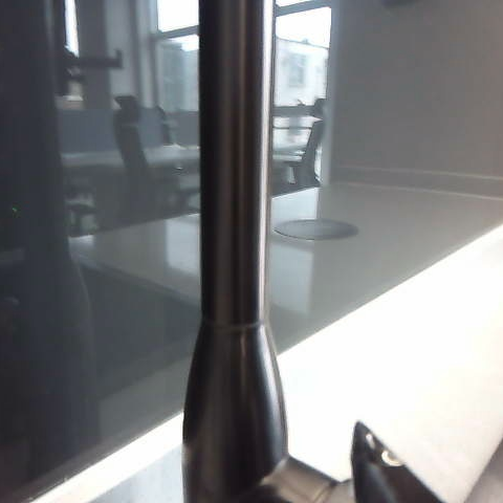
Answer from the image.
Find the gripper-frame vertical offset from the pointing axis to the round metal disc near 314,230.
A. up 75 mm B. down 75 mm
B
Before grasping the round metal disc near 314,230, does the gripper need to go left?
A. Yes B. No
B
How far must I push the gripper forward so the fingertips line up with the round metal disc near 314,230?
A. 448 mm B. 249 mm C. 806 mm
B
